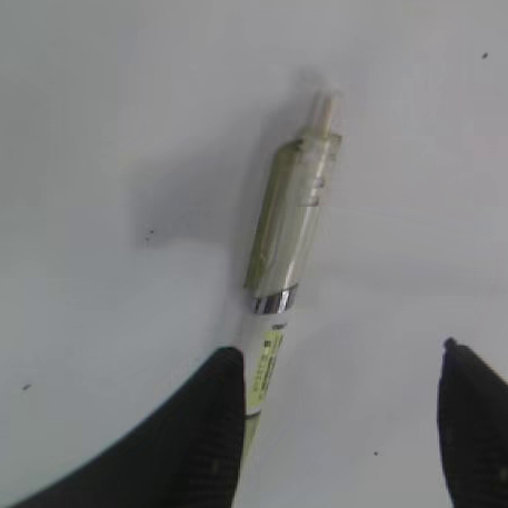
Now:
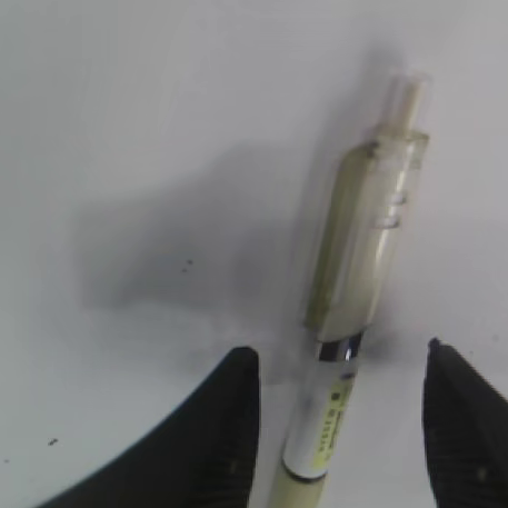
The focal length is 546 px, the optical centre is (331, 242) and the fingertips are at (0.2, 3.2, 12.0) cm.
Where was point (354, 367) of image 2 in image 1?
[285, 318]
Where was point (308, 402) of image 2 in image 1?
[244, 349]
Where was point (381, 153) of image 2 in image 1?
[305, 148]
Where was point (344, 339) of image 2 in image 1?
[276, 294]
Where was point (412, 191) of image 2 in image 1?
[329, 178]
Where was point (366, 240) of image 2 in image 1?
[293, 215]
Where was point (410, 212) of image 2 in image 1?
[328, 193]
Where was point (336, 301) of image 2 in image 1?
[269, 264]
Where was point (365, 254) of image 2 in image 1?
[292, 225]
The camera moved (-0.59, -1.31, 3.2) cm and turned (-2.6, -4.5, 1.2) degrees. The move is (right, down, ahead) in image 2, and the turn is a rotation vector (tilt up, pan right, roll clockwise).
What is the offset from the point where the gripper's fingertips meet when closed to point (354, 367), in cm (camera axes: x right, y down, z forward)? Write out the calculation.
Match in image 1: (285, 318)
Lens distortion: small
Without the rotation = (285, 318) rotated by (2.6, 4.5, -1.2) degrees = (329, 293)
Shift in y = 293 - 367 = -74 px
Pixels from centre = 293 - 242 = 51 px
Depth = (focal length * move down - pixels from centre * move ahead) / shift = (546 * (-1.31) - 51 * 3.2) / (-74) = (-715.26 - 163.2) / (-74) = -878.46 / (-74) = 11.9 cm
Right of the camera = (x - centre x) * depth / focal length = (354 - 331) * 11.9 / 546 = 0.5 cm
Down from the camera = (y - centre y) * depth / focal length = (367 - 242) * 11.9 / 546 = 2.7 cm
From the fingertips = (right, down, depth) - fingertips = (0.5, 2.7, 11.9) - (0.2, 3.2, 12.0) = (0.3, -0.5, -0.1) cm
Would the fingertips close on that exact spot? yes
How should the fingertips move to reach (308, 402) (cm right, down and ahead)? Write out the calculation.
Match in image 1: (244, 349)
Lens distortion: small
Without the rotation = (244, 349) rotated by (2.6, 4.5, -1.2) degrees = (290, 324)
Shift in y = 324 - 402 = -78 px
Pixels from centre = 324 - 242 = 82 px
Depth = (focal length * move down - pixels from centre * move ahead) / shift = (546 * (-1.31) - 82 * 3.2) / (-78) = (-715.26 - 262.4) / (-78) = -977.66 / (-78) = 12.5 cm
Right of the camera = (x - centre x) * depth / focal length = (308 - 331) * 12.5 / 546 = -0.5 cm
Down from the camera = (y - centre y) * depth / focal length = (402 - 242) * 12.5 / 546 = 3.7 cm
From the fingertips = (right, down, depth) - fingertips = (-0.5, 3.7, 12.5) - (0.2, 3.2, 12.0) = (-0.7, 0.5, 0.5) cm
Would the fingertips close on that exact spot? yes
